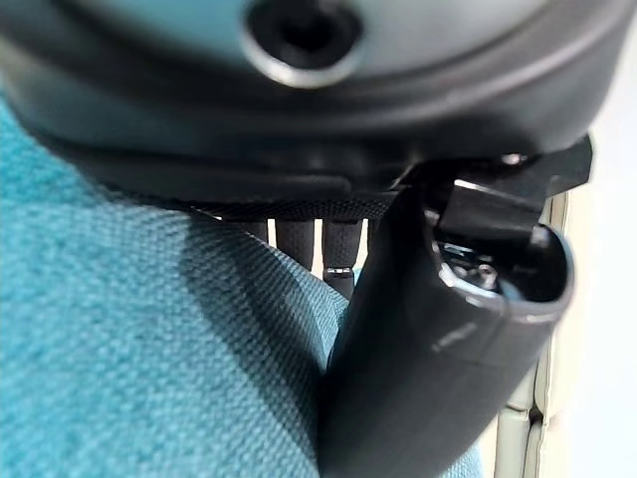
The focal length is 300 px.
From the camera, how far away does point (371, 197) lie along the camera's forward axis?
3.14 inches

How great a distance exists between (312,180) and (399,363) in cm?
4.5

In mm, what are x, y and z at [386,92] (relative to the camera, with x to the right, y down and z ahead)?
(9, -27, 51)

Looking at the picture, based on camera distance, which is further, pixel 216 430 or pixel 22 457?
pixel 216 430

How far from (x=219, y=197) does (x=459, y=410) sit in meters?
0.07

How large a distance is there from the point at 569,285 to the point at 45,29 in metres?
0.10

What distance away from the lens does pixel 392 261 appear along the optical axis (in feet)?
0.22

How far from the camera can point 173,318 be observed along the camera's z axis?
6.5 centimetres

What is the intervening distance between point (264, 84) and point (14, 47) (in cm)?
3.8

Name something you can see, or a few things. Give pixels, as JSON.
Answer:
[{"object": "teal cushion", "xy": [128, 368]}]

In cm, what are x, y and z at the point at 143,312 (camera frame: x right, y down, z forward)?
(-3.8, 1.2, 6.1)

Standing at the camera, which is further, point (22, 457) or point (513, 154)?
point (513, 154)

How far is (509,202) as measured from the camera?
0.204 ft

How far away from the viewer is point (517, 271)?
0.07 metres

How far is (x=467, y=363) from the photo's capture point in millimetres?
61

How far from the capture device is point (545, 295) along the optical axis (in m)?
0.06

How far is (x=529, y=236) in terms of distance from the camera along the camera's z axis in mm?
66
